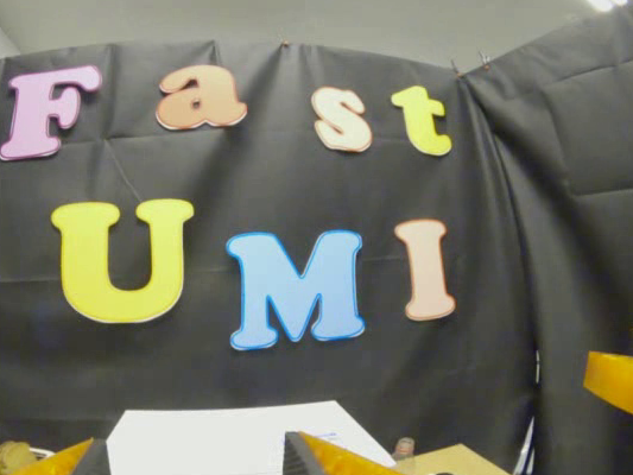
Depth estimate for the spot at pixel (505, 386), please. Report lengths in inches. 42.7 in from the camera.
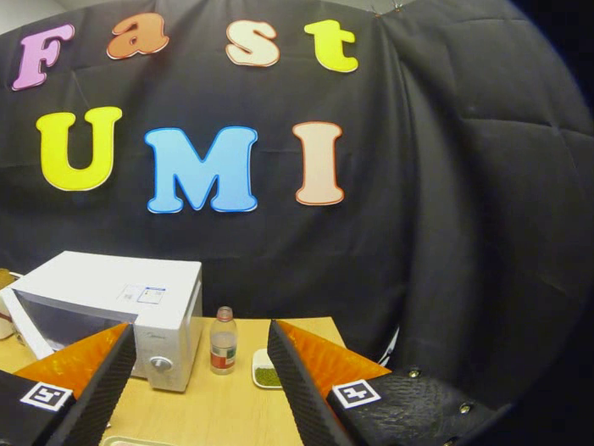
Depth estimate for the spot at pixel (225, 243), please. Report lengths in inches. 32.7 in from the camera.
